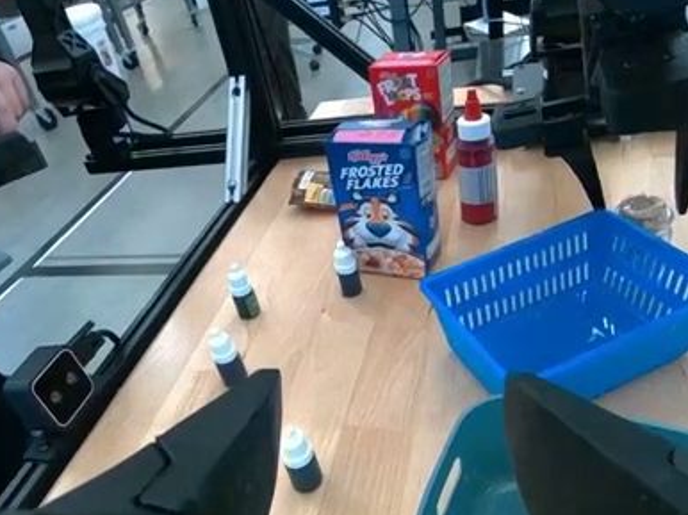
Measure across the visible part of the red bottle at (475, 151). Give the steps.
Physical size ≈ 11.5 cm
Edge pixels: (471, 91), (480, 223)
Size in the image = √((480 − 471)² + (223 − 91)²) = 132 px
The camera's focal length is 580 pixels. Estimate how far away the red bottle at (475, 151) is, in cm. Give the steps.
Depth = focal length × physical size / size in the image = 580 × 11.5 / 132 = 50.5 cm
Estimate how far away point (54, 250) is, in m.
2.521
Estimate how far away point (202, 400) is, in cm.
42.2
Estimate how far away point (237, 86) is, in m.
0.682
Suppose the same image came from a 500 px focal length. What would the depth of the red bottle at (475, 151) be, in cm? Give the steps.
Depth = focal length × physical size / size in the image = 500 × 11.5 / 132 = 43.6 cm
